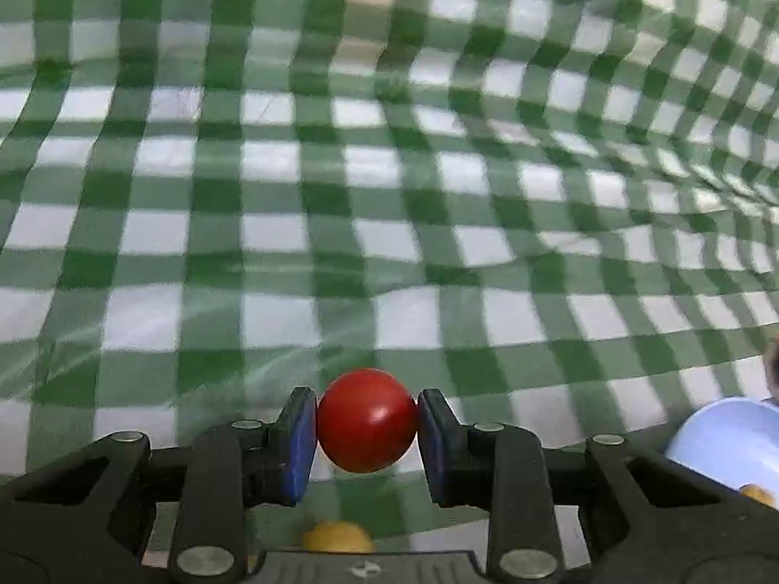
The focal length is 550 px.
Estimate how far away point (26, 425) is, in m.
0.175
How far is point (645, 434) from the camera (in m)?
0.248
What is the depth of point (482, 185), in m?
0.346
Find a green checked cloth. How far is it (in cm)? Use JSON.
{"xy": [518, 94], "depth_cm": 41.9}
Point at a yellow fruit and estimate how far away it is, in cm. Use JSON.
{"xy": [330, 537], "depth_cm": 17.3}
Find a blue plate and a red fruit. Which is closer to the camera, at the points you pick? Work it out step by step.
Blue plate: at (735, 440), depth ≈ 25.1 cm
Red fruit: at (367, 416), depth ≈ 14.1 cm
Compare the depths: 14.1 < 25.1
Closer: red fruit
